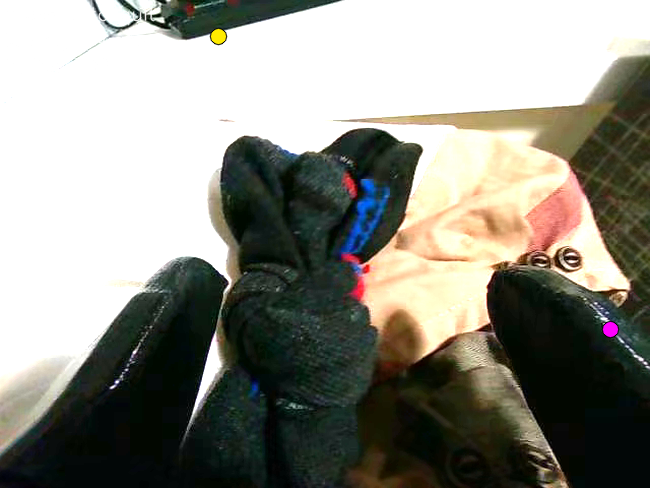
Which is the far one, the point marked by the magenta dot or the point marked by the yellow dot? the point marked by the yellow dot
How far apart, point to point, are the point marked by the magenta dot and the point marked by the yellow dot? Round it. 49 cm
